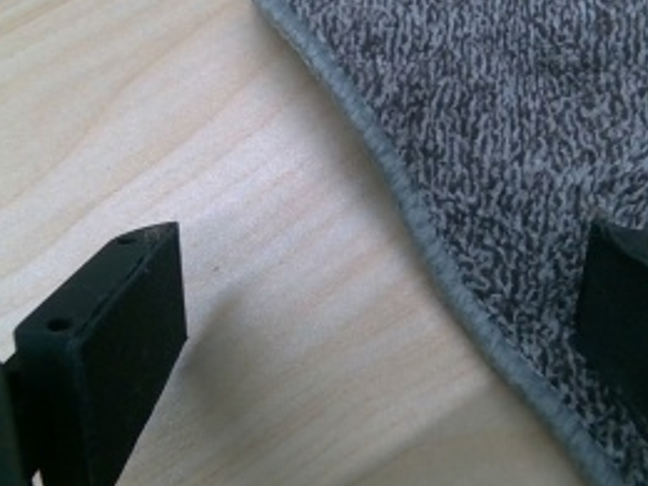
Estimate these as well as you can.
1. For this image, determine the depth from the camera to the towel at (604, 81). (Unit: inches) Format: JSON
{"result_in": 4.1}
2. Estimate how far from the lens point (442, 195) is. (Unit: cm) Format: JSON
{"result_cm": 9.7}
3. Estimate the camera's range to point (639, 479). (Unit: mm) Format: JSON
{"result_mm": 81}
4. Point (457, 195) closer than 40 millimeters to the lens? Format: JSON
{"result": false}
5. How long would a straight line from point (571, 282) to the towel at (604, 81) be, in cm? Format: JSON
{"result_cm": 4.3}
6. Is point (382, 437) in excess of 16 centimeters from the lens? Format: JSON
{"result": false}
